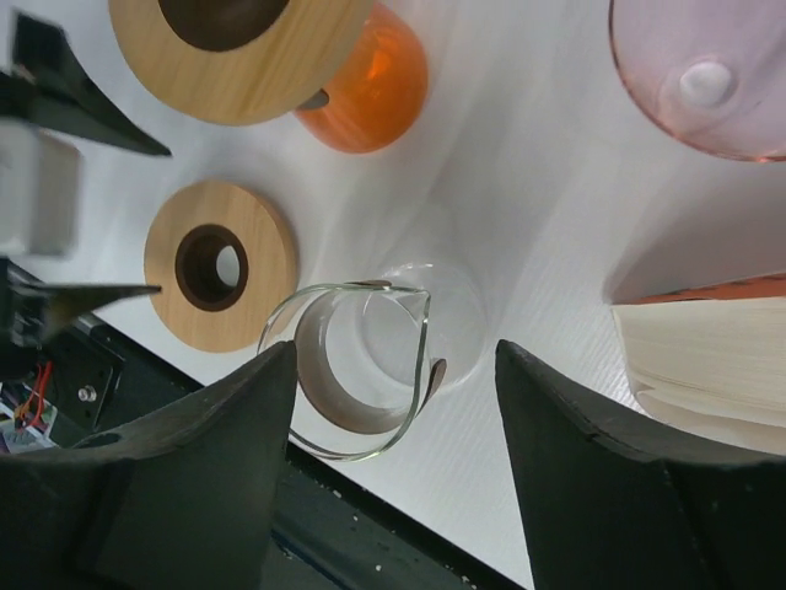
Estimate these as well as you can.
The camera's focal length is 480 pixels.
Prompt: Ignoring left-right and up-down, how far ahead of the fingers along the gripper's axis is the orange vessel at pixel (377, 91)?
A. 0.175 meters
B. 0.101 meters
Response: A.

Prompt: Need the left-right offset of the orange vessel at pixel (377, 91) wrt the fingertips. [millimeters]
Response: 10 millimeters left

